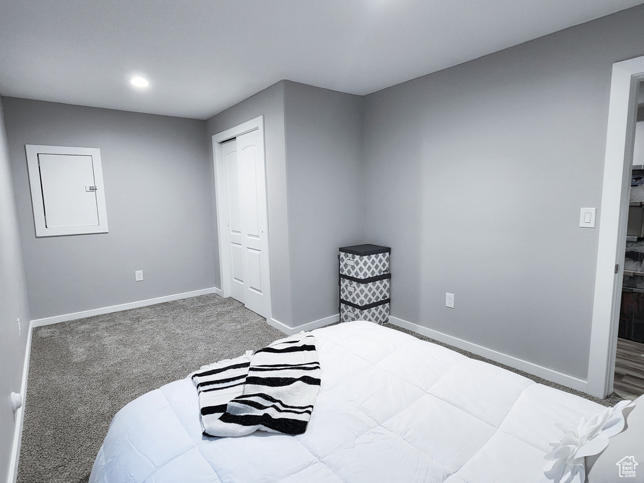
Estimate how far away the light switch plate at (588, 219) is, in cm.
220.7
